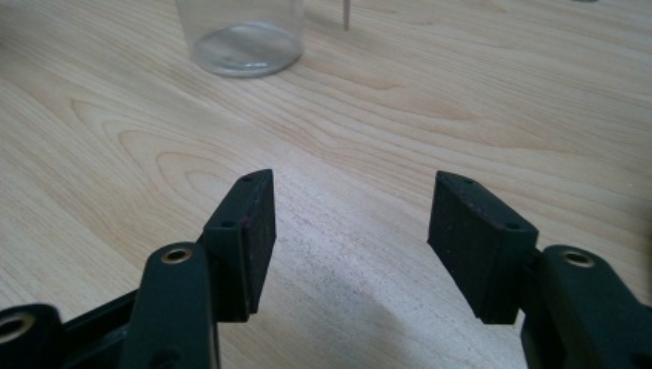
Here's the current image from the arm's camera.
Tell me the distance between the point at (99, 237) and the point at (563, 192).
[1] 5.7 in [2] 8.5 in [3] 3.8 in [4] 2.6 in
2
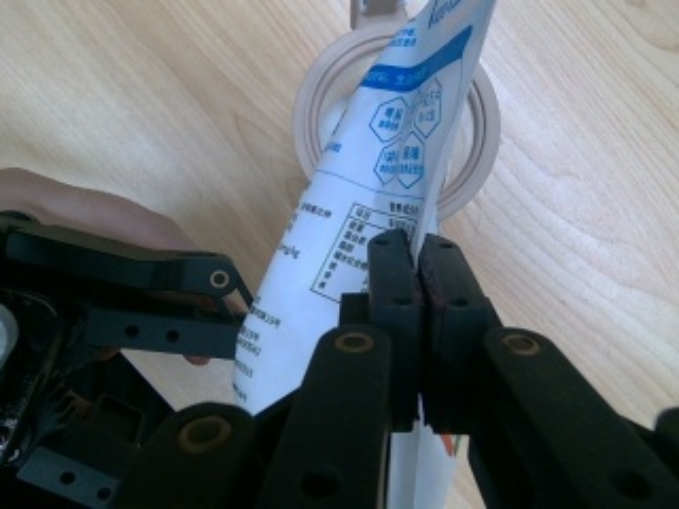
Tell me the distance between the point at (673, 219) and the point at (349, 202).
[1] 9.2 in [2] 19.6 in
1
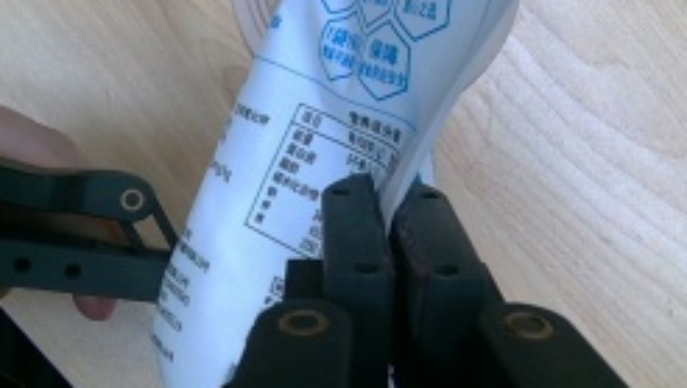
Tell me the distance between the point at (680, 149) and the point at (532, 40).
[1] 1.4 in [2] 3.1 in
2
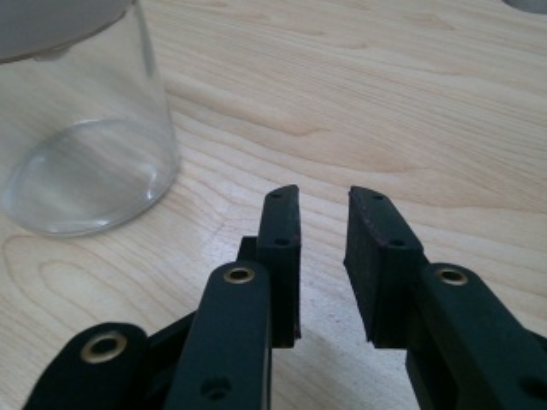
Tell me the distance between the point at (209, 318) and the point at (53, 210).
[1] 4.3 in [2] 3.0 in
1
